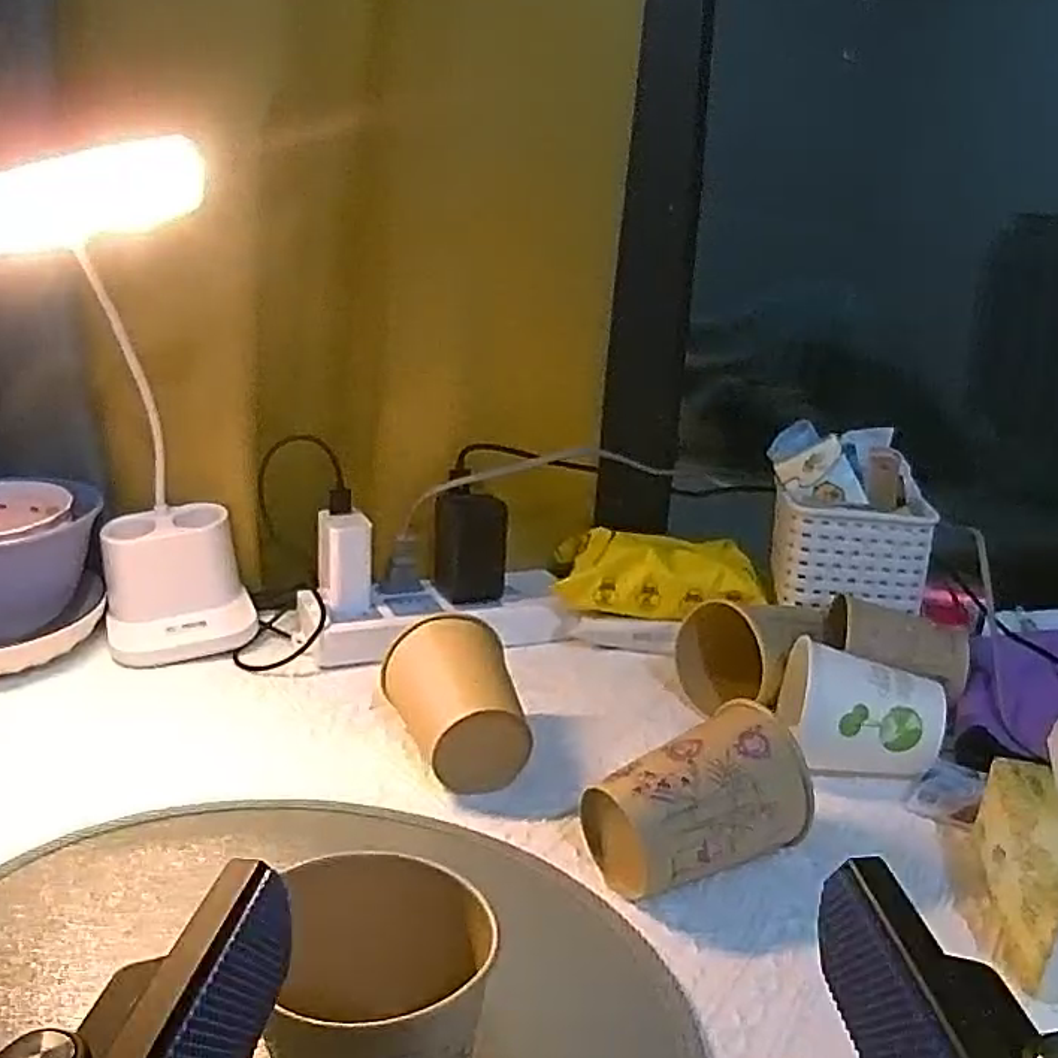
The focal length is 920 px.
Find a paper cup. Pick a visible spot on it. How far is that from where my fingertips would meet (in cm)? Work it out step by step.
Where the fingertips would meet: at (564, 877), depth: about 12.9 cm
Paper cup: at (719, 797), depth: about 37.5 cm
Forward = object depth - fingertip depth = 37.5 - 12.9 = 24.6 cm
Right of the fingertips: about 6.7 cm
Down from the fingertips: about 3.5 cm
Distance = sqrt(forward^2 + right^2 + down^2) = sqrt(24.6^2 + 6.7^2 + 3.5^2) = 25.7 cm
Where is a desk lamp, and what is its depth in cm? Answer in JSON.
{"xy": [180, 601], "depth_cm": 59.4}
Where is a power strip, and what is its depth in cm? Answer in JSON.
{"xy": [529, 614], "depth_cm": 62.3}
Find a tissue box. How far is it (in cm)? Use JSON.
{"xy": [1052, 918], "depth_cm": 31.2}
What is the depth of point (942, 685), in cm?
51.6
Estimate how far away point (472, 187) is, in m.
0.525
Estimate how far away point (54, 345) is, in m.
0.549
